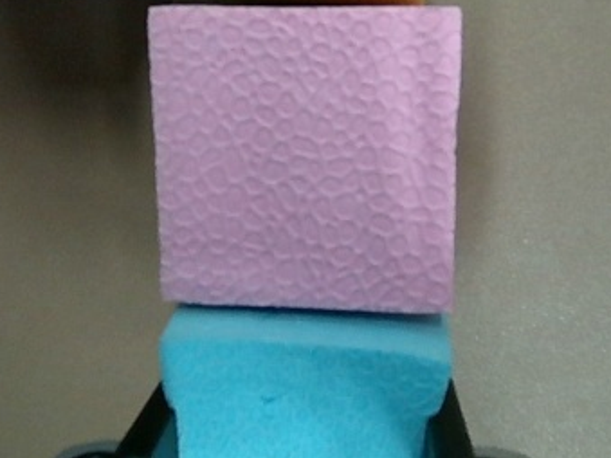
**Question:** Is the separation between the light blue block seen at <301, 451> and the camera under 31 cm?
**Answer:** yes

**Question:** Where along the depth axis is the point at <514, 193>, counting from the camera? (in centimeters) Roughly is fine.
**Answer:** 19 cm

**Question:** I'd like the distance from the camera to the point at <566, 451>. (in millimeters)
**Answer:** 206 mm

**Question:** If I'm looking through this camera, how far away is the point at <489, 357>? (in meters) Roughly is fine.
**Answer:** 0.20 m

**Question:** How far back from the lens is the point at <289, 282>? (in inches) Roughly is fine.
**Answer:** 5 in

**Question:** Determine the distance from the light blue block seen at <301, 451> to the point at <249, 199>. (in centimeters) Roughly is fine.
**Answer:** 5 cm

